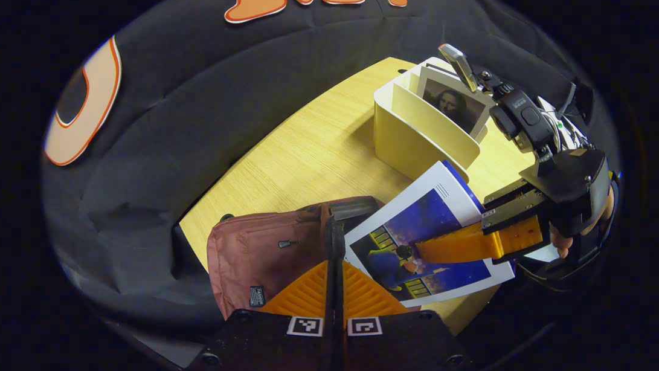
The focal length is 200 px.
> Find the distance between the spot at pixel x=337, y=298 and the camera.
89 mm
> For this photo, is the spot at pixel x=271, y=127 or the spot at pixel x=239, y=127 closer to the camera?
The spot at pixel x=239, y=127
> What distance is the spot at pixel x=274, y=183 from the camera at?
512 mm
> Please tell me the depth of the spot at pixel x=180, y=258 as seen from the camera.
429 mm
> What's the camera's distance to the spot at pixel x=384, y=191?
454 mm
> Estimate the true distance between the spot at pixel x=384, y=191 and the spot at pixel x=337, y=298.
390 mm
